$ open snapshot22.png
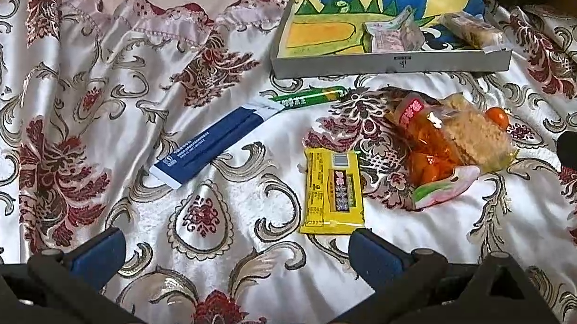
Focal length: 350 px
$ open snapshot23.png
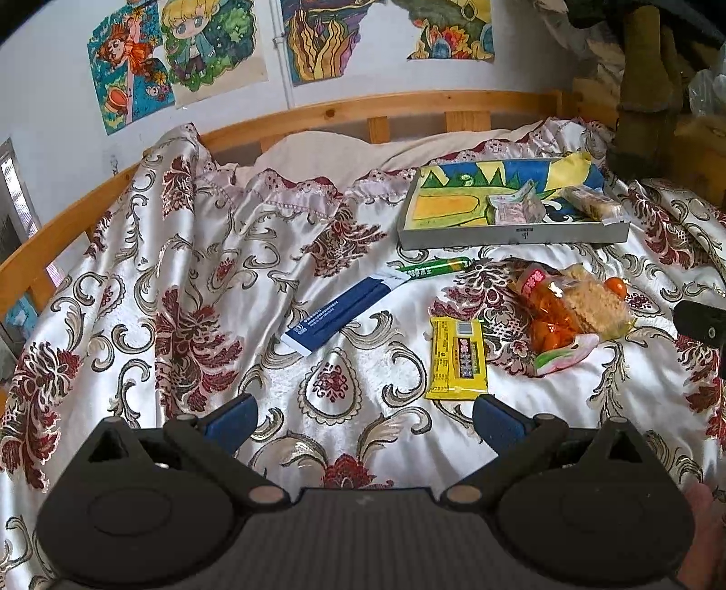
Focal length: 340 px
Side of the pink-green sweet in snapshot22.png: right.
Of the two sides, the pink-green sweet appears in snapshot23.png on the right.
